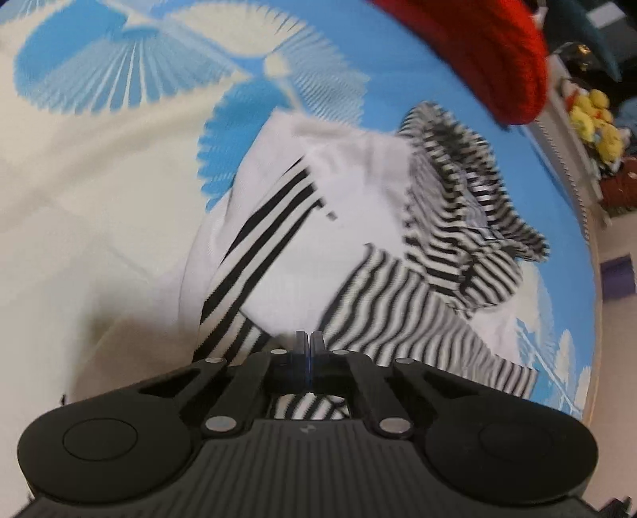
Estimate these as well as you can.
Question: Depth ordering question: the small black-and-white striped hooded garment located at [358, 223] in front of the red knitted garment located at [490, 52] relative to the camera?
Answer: Yes

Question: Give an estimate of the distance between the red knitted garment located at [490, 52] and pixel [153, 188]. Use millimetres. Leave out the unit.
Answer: 633

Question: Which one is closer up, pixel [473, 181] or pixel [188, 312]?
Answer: pixel [188, 312]

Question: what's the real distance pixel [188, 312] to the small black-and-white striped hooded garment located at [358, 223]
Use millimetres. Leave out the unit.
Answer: 164

